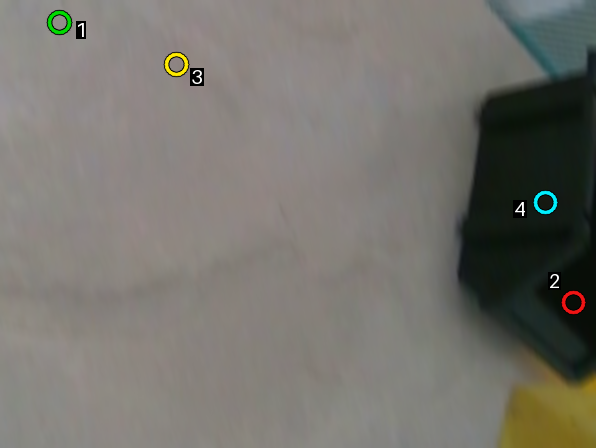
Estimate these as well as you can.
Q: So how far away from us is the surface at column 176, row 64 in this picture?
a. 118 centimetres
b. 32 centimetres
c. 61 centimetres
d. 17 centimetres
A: b
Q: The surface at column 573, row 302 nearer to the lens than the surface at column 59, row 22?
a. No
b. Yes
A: a
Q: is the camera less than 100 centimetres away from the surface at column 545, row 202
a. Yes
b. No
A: a
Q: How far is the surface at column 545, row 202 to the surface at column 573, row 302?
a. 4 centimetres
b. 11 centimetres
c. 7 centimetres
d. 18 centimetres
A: b
